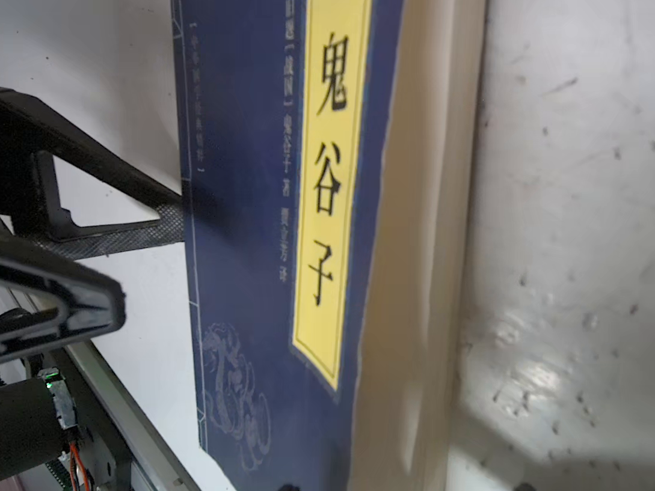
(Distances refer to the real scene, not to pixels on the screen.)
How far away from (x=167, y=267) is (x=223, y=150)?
0.094m

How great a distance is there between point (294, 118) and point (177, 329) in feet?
0.494

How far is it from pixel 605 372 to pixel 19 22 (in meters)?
0.417

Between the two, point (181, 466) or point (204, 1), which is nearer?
point (204, 1)

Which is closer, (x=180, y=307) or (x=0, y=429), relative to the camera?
(x=180, y=307)

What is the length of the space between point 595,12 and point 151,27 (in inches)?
7.30

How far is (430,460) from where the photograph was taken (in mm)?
102

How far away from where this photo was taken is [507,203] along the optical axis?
0.088m

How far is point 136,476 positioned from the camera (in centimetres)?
29.6

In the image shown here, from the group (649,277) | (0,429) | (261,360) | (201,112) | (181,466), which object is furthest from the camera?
(0,429)

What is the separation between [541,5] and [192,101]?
0.434ft

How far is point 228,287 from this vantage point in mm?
160

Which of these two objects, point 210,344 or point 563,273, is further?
point 210,344

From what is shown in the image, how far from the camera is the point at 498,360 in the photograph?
0.305ft

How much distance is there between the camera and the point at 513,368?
3.55 inches

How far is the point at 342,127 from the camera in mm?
91

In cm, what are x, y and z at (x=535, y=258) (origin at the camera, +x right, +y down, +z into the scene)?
(4.7, 0.3, 8.4)

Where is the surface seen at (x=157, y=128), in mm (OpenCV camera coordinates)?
(-75, -50, 210)

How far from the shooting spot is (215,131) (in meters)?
0.155

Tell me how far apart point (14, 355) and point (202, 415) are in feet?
0.294

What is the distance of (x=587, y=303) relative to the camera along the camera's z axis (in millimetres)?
76

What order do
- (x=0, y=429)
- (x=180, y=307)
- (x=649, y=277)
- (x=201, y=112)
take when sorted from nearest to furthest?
(x=649, y=277)
(x=201, y=112)
(x=180, y=307)
(x=0, y=429)

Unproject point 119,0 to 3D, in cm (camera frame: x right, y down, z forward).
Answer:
(-9.4, -10.7, 22.1)
